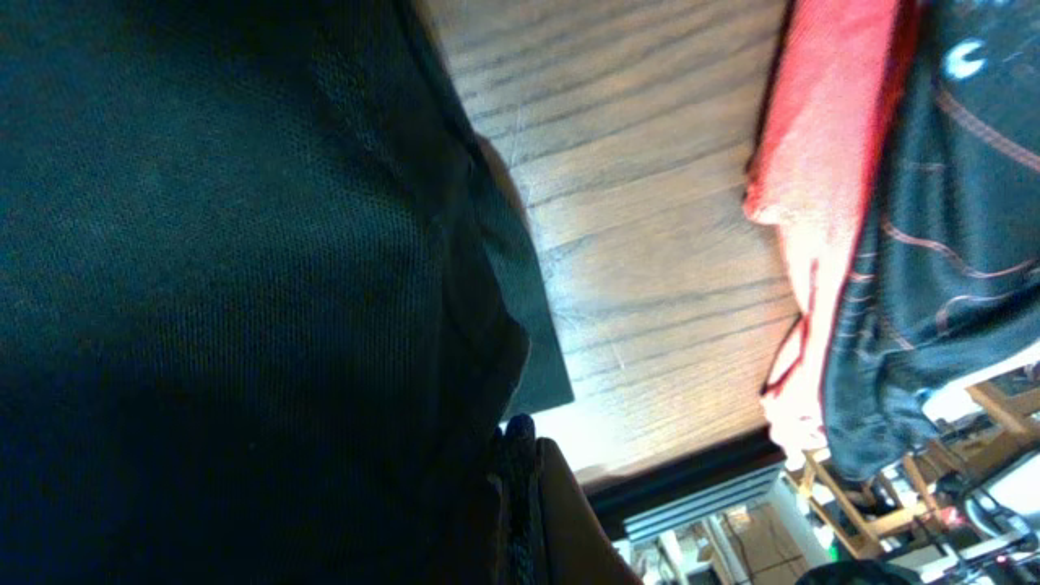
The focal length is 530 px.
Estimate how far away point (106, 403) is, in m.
0.111
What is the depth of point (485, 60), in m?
0.106
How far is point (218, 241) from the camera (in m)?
0.105
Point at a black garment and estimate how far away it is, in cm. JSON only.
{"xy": [265, 343], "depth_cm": 10.9}
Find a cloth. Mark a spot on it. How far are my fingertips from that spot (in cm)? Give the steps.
Where the fingertips would meet: at (514, 483), depth ≈ 9.5 cm
Cloth: at (847, 54), depth ≈ 11.6 cm
Ahead = object depth − fingertip depth = 11.6 − 9.5 = 2.1 cm
Right of the fingertips ≈ 7.4 cm
Down from the fingertips ≈ -8.7 cm
Total distance = √(ahead² + right² + down²) = √(2.1² + 7.4² + (-8.7)²) = 11.6 cm
